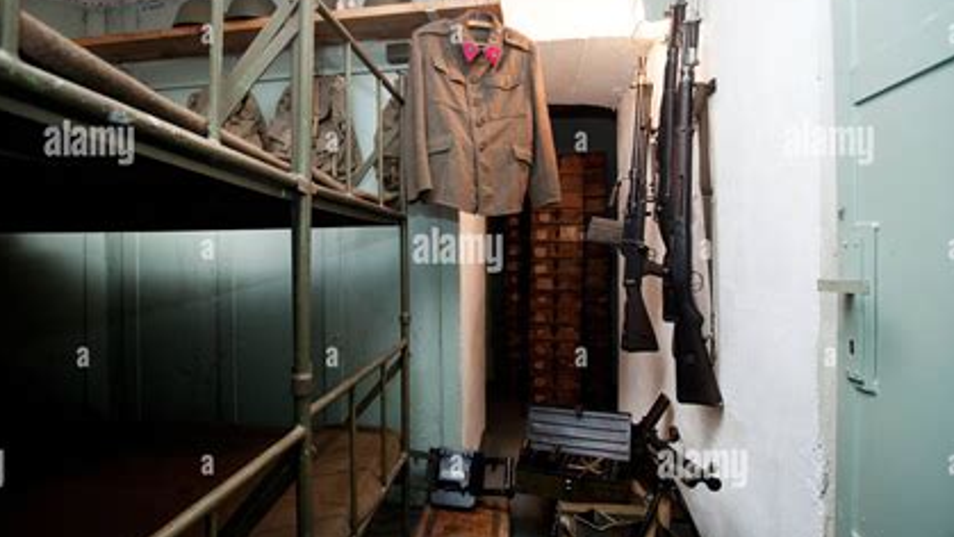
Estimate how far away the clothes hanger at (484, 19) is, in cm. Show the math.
Edge pixels: (465, 18), (499, 21)
Actual size: about 17.2 cm
Size in pixels = sqrt((499 - 465)^2 + (21 - 18)^2) = 34 px
Focal length: about 470 px
Distance = focal length * actual size / size in pixels = 470 * 17.2 / 34 = 237.8 cm
